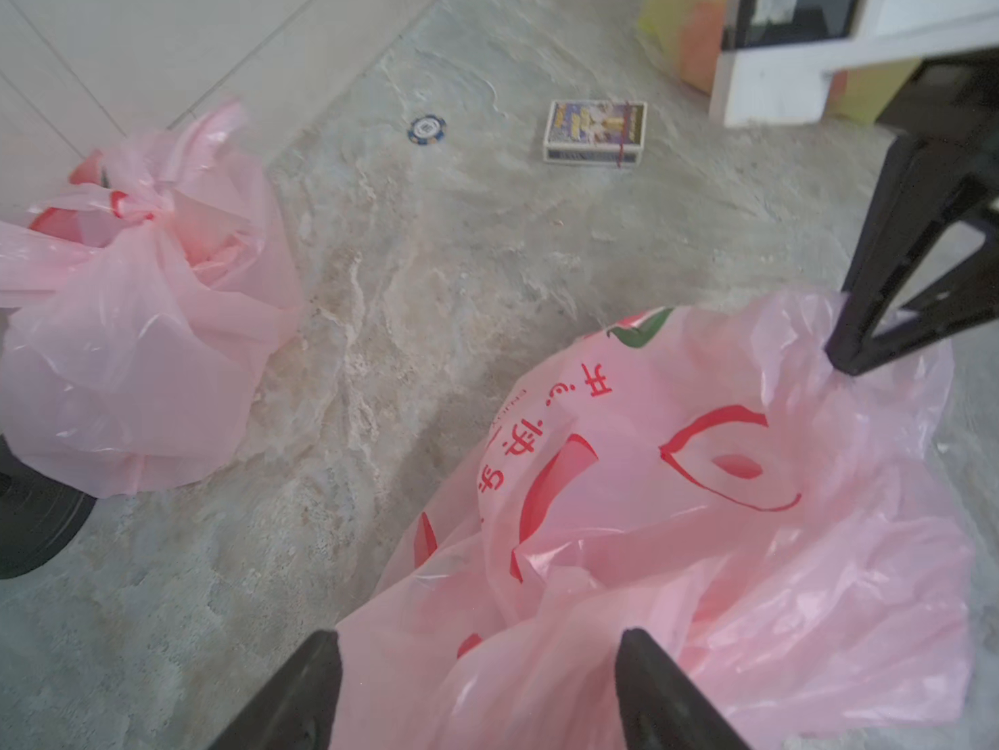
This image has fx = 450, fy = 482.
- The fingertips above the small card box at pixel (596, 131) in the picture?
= no
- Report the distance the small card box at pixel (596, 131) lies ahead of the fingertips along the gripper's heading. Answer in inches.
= 16.2
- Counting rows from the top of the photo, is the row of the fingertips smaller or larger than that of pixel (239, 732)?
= smaller
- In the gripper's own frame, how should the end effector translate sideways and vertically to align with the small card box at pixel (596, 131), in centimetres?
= right: 10.5 and up: 9.3
